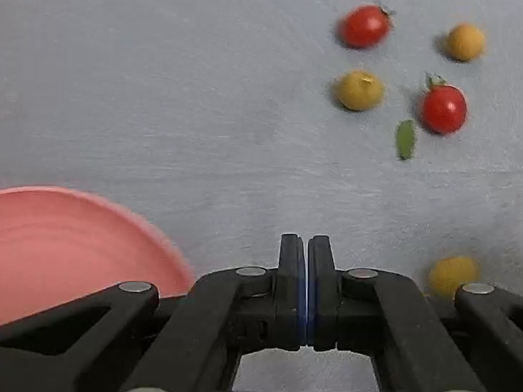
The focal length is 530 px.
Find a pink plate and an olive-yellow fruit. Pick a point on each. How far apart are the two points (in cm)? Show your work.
Pink plate: pixel (21, 263), depth ≈ 25.2 cm
Olive-yellow fruit: pixel (359, 91), depth ≈ 34.6 cm
Offset across the image ≈ 21.2 cm
Depth offset = 34.6 − 25.2 = 9.4 cm
Straight-line distance = √(offset across the image² + depth offset²) = √(21.2² + 9.4²) = 23.2 cm
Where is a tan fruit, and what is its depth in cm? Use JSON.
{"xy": [465, 42], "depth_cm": 38.2}
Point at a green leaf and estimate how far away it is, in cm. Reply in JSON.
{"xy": [404, 139], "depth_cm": 34.6}
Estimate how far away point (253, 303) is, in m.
0.103
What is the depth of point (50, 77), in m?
0.338
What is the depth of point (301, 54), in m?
0.379
